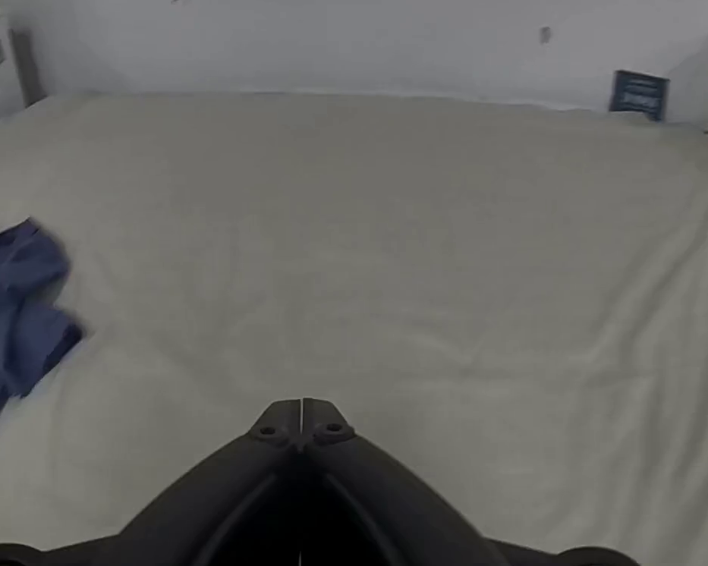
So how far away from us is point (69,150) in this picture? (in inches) 25.9 inches
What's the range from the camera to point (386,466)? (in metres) 0.085 metres
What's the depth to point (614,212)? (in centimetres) 51.6 centimetres
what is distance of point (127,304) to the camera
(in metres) 0.370 metres
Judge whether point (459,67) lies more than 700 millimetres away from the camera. Yes
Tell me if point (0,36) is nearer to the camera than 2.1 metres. Yes
